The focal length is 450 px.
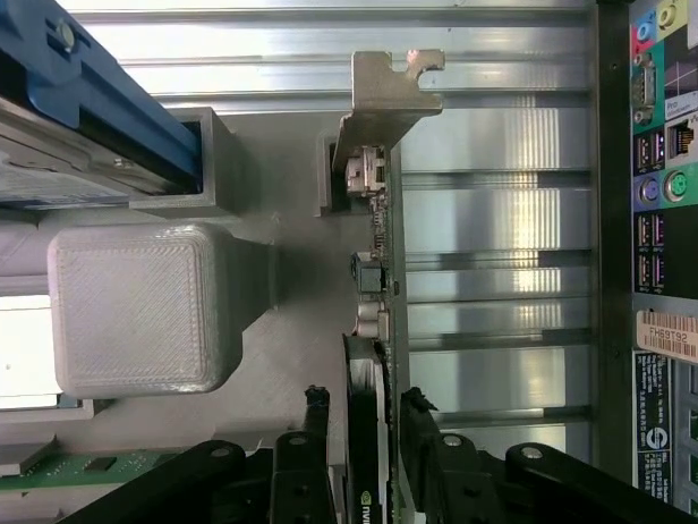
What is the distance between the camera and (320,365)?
0.212m

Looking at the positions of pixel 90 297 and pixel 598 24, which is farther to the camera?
pixel 598 24

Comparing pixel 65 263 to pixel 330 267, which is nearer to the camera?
pixel 65 263

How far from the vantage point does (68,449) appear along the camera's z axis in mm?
205

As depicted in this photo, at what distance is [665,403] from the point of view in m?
0.207

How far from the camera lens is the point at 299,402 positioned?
212 millimetres

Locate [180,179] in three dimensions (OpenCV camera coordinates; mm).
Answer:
(-60, -29, 158)

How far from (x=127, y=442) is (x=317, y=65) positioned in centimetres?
20.2

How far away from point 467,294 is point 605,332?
65 mm

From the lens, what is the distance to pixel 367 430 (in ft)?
0.448

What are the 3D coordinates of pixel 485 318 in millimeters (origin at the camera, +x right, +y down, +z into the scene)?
(68, 28, 221)

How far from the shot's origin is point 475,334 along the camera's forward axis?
221mm

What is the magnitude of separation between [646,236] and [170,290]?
20.5cm

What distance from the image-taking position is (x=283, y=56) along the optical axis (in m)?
0.216

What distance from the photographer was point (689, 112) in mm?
173

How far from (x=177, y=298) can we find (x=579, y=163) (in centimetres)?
21.4

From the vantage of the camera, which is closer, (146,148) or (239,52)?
(146,148)
